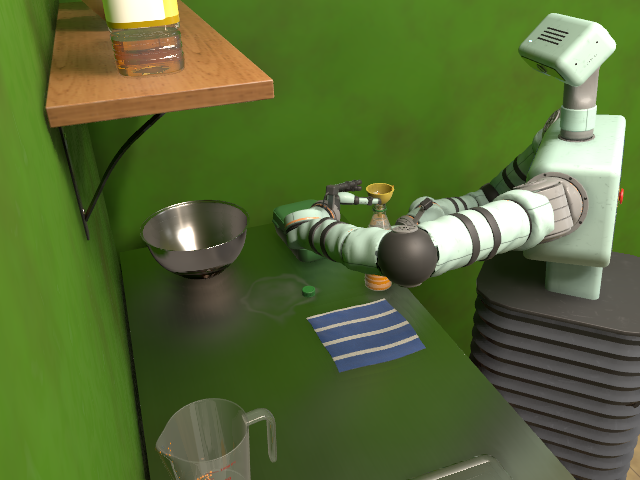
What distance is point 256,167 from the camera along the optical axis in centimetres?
170.1

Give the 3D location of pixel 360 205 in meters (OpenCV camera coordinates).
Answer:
(0.126, -0.107, 1.879)

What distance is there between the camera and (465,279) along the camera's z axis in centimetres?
217.9

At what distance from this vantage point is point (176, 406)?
1.10m

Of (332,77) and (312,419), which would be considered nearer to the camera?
(312,419)

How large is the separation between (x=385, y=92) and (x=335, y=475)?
44.13 inches

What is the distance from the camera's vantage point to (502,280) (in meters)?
1.36

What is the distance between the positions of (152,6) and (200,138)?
3.131ft

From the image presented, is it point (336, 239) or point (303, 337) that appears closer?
point (336, 239)

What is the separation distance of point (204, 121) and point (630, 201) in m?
1.64

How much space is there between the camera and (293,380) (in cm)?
114.8

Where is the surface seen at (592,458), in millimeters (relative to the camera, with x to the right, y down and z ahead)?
(621, 498, 1380)

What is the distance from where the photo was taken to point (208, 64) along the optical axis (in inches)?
29.40

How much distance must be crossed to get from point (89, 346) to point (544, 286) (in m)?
1.03

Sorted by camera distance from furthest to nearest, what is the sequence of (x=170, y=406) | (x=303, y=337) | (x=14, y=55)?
1. (x=303, y=337)
2. (x=170, y=406)
3. (x=14, y=55)

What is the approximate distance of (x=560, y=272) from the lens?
1289 mm

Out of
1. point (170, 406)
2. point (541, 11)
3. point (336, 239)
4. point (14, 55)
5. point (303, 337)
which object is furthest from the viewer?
point (541, 11)

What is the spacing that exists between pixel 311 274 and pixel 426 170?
0.64 metres

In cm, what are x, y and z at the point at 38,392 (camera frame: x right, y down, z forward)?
(-15.2, 8.3, 32.8)

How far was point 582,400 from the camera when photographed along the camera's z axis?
1319 mm

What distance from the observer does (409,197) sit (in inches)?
75.93

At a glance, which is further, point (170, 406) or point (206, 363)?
point (206, 363)

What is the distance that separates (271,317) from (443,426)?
45.3 centimetres
